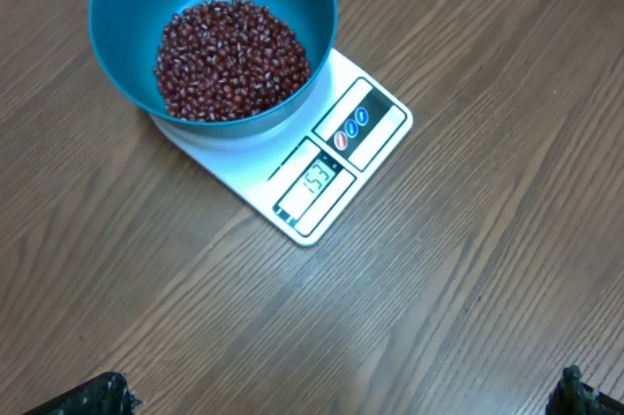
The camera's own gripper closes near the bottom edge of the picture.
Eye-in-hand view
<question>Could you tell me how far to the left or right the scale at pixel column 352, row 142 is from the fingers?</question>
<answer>0.6 cm to the right</answer>
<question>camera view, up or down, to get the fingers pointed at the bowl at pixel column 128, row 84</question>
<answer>Up</answer>
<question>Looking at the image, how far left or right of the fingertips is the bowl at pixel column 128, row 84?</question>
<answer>15.2 cm to the left</answer>
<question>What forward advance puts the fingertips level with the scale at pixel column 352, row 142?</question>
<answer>About 30.2 cm</answer>
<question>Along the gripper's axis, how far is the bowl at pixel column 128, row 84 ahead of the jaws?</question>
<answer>About 25.3 cm</answer>
